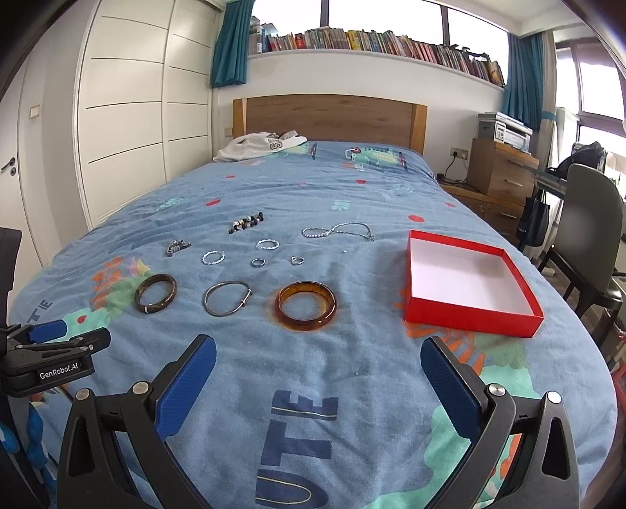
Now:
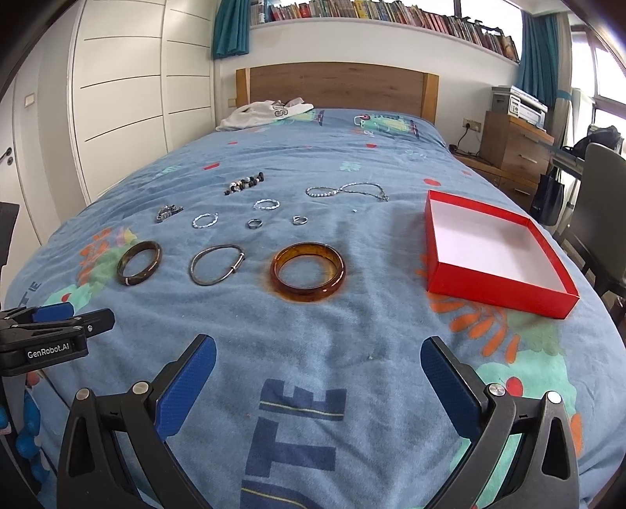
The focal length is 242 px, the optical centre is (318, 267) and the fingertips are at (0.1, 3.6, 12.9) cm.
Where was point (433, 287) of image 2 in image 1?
[409, 317]
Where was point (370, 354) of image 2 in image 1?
[356, 371]
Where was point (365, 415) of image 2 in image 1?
[353, 416]
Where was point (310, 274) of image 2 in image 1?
[307, 308]
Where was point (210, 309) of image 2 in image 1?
[225, 336]
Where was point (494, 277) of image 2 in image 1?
[461, 307]
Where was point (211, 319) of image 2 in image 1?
[226, 345]
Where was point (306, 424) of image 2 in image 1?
[308, 423]
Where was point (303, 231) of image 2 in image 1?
[301, 271]
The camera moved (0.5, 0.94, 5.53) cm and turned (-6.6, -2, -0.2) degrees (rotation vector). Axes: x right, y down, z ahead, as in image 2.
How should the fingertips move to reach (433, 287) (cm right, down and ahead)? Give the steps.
In image 1: (409, 317)
Lens distortion: too large to triangulate
Depth ≈ 22.0 cm
Right of the camera ≈ 11.4 cm
Down from the camera ≈ 2.0 cm
Offset = (right, down, depth) − fingertips = (11.4, 2.0, 22.0) − (0.1, 3.6, 12.9) = (11.3, -1.6, 9.1) cm
Between the fingers? no
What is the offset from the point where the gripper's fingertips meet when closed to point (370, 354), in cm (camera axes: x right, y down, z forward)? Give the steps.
In image 1: (356, 371)
Lens distortion: too large to triangulate
Depth ≈ 17.6 cm
Right of the camera ≈ 4.1 cm
Down from the camera ≈ 6.8 cm
Offset = (right, down, depth) − fingertips = (4.1, 6.8, 17.6) − (0.1, 3.6, 12.9) = (4.0, 3.2, 4.7) cm
Between the fingers? no
